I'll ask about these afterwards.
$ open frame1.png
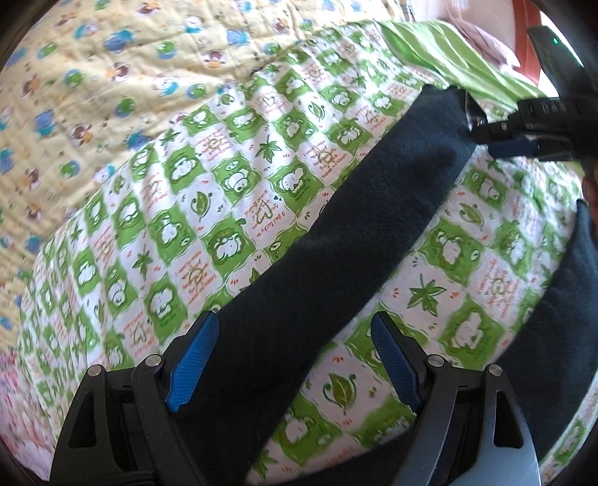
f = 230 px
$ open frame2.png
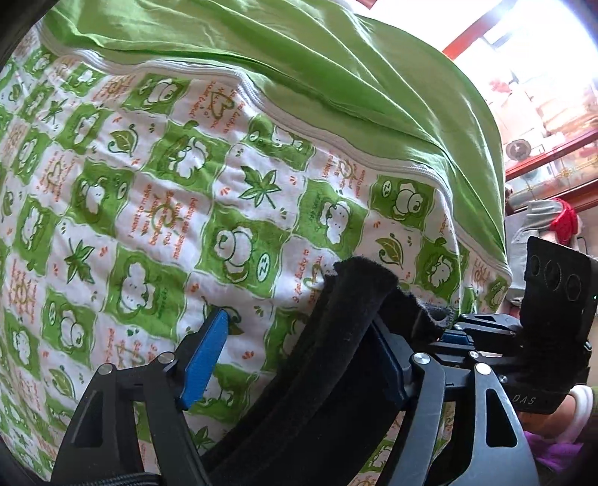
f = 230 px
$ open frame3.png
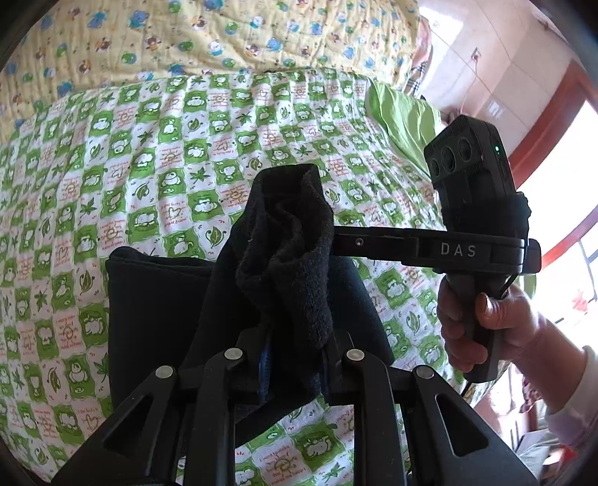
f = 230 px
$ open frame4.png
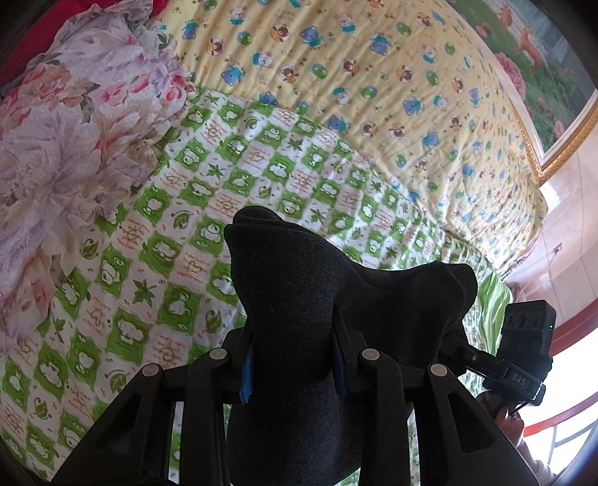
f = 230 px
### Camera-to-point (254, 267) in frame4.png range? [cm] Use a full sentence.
The range from the camera to point (254, 267) in frame4.png is 10.0 cm.

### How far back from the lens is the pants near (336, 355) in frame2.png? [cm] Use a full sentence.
Seen from the camera, the pants near (336, 355) in frame2.png lies at a depth of 8.6 cm.

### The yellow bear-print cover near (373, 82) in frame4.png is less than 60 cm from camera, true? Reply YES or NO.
YES.

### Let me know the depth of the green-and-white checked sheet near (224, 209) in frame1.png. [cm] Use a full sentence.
From the lens, the green-and-white checked sheet near (224, 209) in frame1.png is about 20.1 cm away.

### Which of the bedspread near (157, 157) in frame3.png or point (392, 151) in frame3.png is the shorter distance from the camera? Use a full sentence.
Measured from the camera, the closer of the bedspread near (157, 157) in frame3.png and point (392, 151) in frame3.png is the bedspread near (157, 157) in frame3.png.

